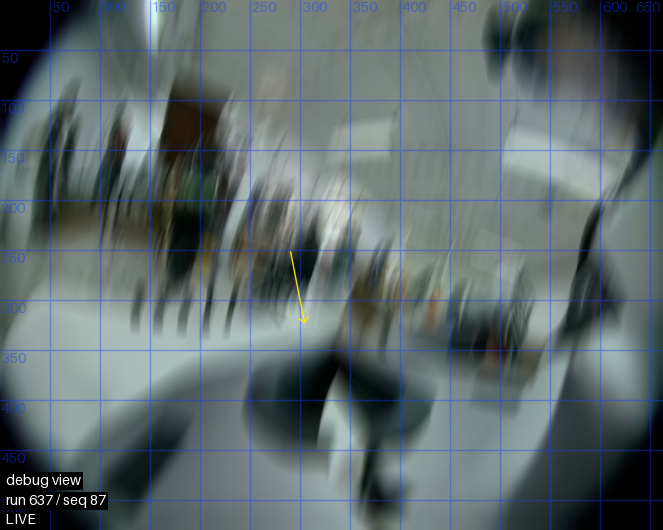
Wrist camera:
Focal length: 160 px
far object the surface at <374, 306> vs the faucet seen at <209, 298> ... the surface at <374, 306>
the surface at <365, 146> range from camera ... 220 cm
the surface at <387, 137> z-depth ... 144 cm
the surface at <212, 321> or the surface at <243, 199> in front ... the surface at <212, 321>
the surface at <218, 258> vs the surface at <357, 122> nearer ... the surface at <357, 122>
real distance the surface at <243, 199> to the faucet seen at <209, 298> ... 256 cm
